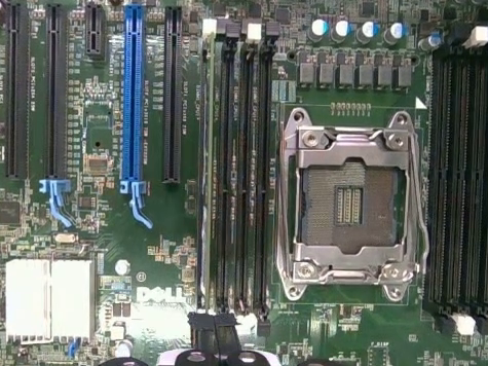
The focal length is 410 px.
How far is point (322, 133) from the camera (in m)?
0.212
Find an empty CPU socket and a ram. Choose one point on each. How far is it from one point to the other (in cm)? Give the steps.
Empty CPU socket: at (351, 200), depth ≈ 21.6 cm
Ram: at (209, 154), depth ≈ 21.5 cm
Gap in the image plane ≈ 8.0 cm
Depth gap = 21.6 - 21.5 = 0.1 cm
Straight-line distance = sqrt(gap in the image plane^2 + depth gap^2) = sqrt(8.0^2 + 0.1^2) = 8.0 cm
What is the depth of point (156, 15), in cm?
21.3
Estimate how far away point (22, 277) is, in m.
0.208
